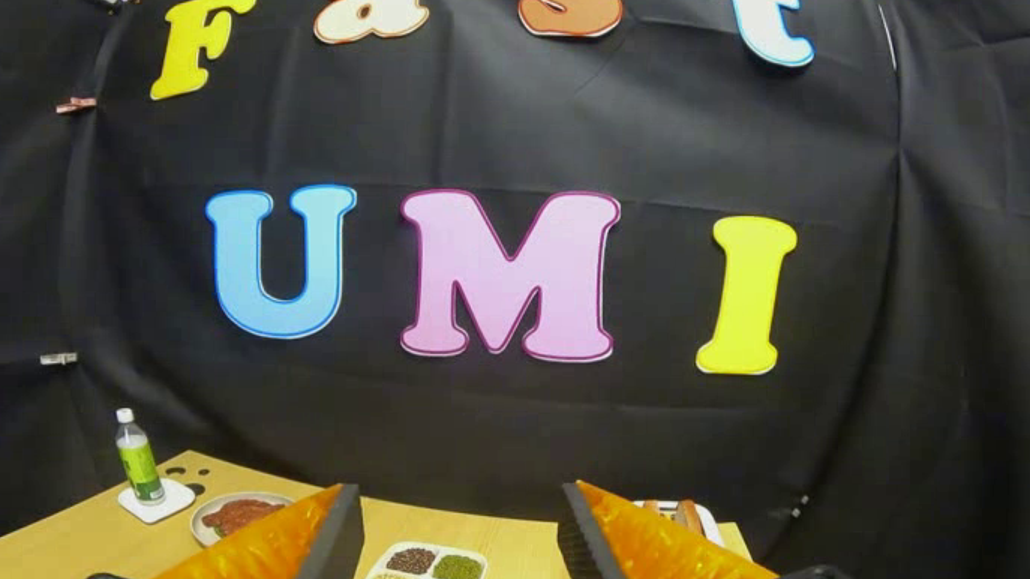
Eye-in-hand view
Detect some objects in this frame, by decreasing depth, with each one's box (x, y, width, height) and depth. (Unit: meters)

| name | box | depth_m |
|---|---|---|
| blue letter U | [205, 184, 152, 155] | 0.881 |
| purple letter M | [400, 189, 219, 173] | 0.787 |
| yellow letter I | [696, 216, 102, 159] | 0.724 |
| green plastic bottle | [115, 408, 51, 96] | 0.691 |

